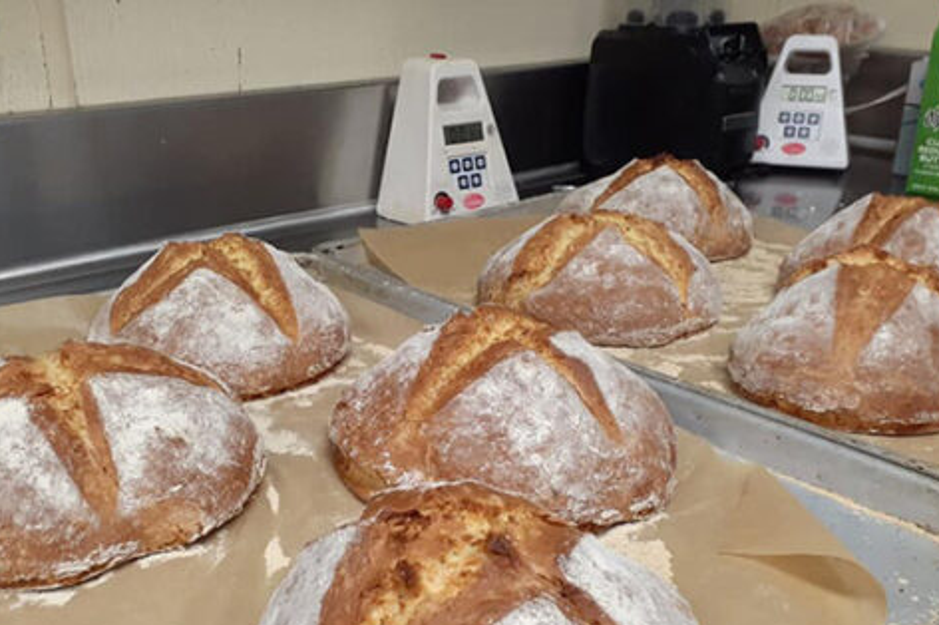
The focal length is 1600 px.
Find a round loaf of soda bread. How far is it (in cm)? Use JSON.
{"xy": [68, 466], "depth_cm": 90.0}
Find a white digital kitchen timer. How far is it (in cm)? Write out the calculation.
Position in the image: (442, 144)
Edges: (442, 215), (444, 56)
Apparent size = √((444 - 442)² + (215 - 56)²) = 159 px
True size ≈ 14.3 cm
Depth = focal length · true size / apparent size = 1600 · 14.3 / 159 = 143.9 cm
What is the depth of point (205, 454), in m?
0.936
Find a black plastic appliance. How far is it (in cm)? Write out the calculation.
Position in the image: (675, 94)
Edges: (585, 110), (764, 78)
Apparent size = √((764 - 585)² + (110 - 78)²) = 182 px
True size ≈ 18.1 cm
Depth = focal length · true size / apparent size = 1600 · 18.1 / 182 = 159.1 cm
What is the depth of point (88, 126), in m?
1.253
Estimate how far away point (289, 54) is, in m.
1.397
